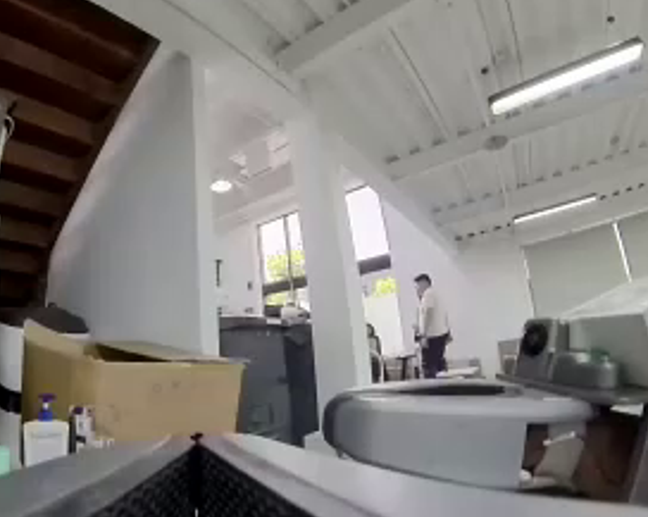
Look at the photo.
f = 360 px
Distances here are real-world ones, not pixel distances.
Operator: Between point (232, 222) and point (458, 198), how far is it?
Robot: 3.22 m
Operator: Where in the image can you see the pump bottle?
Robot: (46, 434)
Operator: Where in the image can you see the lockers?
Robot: This photo doesn't show any lockers.
